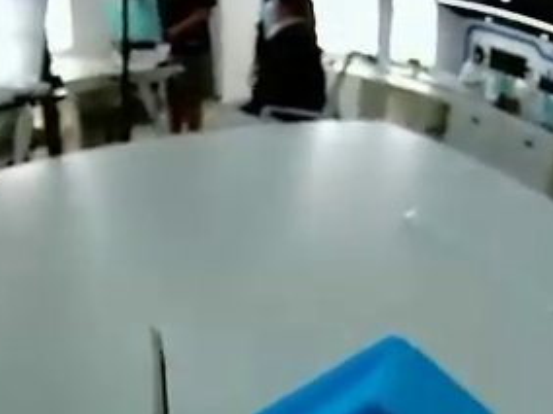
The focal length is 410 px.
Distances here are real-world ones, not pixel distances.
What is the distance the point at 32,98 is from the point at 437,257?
658 mm

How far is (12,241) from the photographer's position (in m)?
0.372

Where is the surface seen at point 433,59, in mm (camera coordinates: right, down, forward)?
(2438, -2257, 5627)

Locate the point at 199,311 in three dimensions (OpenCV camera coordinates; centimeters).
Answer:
(-6.0, 8.3, 31.2)

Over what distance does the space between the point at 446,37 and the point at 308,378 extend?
20.801 feet

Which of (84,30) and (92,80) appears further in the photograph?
(84,30)

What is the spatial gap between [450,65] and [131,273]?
6.379m

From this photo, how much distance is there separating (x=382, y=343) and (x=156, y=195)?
364 millimetres

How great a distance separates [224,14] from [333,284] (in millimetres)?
3847

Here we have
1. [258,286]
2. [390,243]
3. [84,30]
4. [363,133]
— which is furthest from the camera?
[84,30]

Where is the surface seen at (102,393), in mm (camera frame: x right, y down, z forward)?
(-106, 117, 222)

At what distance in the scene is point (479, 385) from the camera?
28.0 cm

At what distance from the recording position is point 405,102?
10.092ft

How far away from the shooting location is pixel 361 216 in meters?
0.526

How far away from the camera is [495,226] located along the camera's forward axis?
0.592 metres

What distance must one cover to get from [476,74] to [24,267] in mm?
5312

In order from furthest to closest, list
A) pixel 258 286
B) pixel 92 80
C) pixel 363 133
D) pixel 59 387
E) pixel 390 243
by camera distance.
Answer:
pixel 92 80, pixel 363 133, pixel 390 243, pixel 258 286, pixel 59 387

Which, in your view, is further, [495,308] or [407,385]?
[495,308]

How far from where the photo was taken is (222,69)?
387.8cm

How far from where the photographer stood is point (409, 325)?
1.105 ft

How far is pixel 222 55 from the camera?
12.614 ft

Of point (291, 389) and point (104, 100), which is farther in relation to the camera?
point (104, 100)

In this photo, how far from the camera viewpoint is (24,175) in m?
0.551
